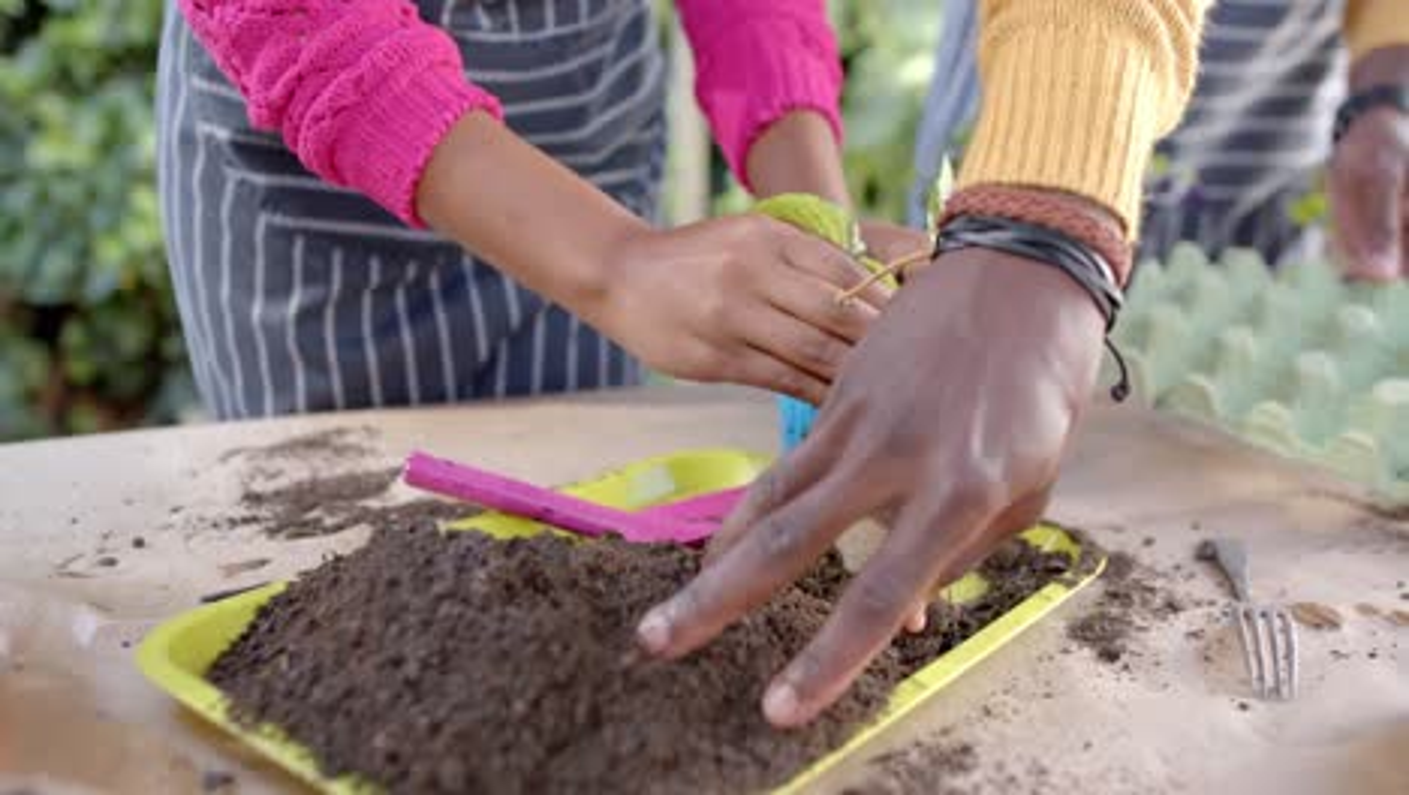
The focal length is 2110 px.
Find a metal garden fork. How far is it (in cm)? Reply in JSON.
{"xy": [1259, 630], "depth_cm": 87.3}
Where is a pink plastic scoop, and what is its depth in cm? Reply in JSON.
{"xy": [570, 507], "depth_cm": 90.8}
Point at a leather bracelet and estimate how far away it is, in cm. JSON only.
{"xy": [1052, 257], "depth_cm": 75.5}
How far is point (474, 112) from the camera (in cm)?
90.5
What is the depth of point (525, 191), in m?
0.89
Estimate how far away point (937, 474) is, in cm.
72.9
